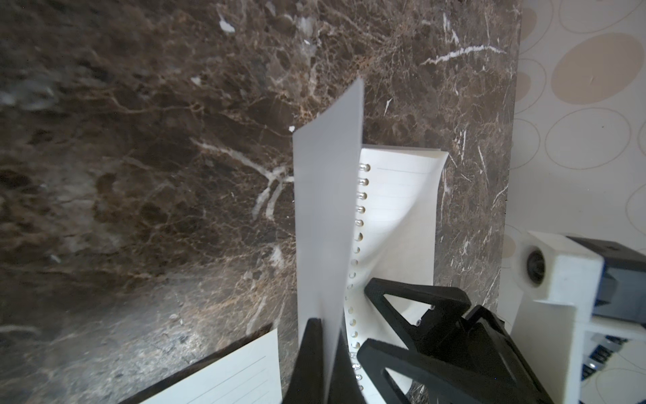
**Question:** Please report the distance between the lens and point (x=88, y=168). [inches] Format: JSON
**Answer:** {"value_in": 3.5}

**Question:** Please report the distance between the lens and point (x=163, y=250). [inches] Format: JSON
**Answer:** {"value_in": 4.2}

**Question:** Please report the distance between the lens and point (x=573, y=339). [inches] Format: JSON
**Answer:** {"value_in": 4.4}

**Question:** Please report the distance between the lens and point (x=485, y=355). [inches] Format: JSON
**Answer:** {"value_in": 5.7}

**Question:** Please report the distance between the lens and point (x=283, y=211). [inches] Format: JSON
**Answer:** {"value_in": 5.7}

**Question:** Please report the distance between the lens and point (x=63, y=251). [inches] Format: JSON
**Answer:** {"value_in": 3.4}

